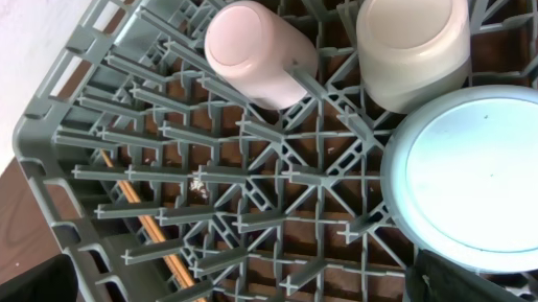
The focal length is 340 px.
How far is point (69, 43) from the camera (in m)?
0.352
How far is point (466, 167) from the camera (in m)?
0.181
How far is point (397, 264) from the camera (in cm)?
26.9
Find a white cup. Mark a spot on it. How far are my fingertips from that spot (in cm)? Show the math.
Where the fingertips would meet: pixel (236, 283), depth ≈ 9.5 cm
White cup: pixel (413, 28), depth ≈ 18.9 cm
Forward = object depth - fingertip depth = 18.9 - 9.5 = 9.4 cm
Right of the fingertips ≈ 9.9 cm
Down from the fingertips ≈ -10.8 cm
Distance = √(forward² + right² + down²) = √(9.4² + 9.9² + (-10.8)²) = 17.4 cm
